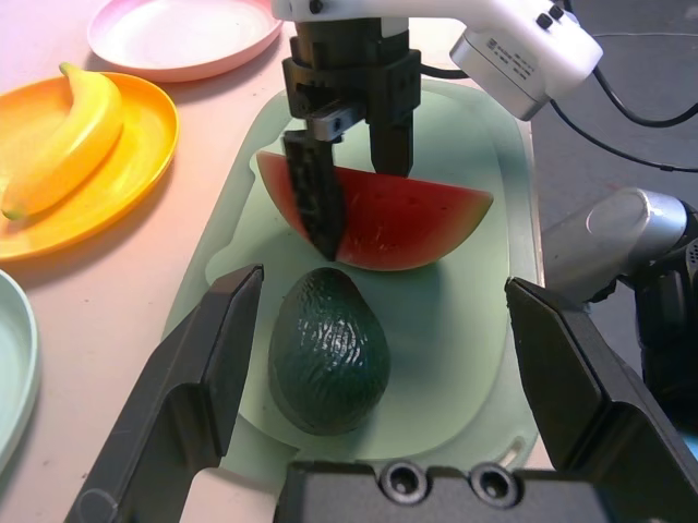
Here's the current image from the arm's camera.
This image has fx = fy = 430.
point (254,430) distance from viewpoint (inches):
8
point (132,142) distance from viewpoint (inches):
13
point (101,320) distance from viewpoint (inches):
10
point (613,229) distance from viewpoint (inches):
18
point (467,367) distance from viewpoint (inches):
9
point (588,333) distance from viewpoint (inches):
4
